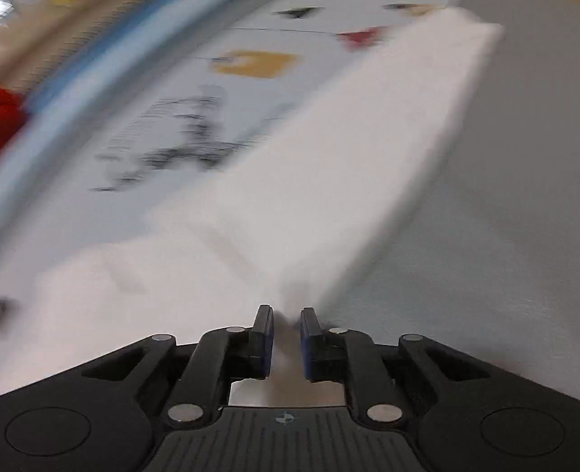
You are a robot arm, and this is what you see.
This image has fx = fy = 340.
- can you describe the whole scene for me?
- a black two-fingered gripper reaches in from the bottom towards a pale, soft-looking material that stretches up to the upper right. there's a plain grey surface on the right, and a light area with dark, yellow and red markings at the upper left. most of it is out of focus.
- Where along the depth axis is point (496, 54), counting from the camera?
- 332 millimeters
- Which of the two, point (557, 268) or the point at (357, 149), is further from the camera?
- The point at (357, 149)
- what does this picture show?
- a blurry close-up of some soft-looking white material, with a black gripper at the bottom of the frame.
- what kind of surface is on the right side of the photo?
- a plain grey surface
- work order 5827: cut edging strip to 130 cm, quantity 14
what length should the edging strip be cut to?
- the edging strip should be cut to 130 cm.
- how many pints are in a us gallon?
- 8 pints
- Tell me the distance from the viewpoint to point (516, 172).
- 234 millimeters
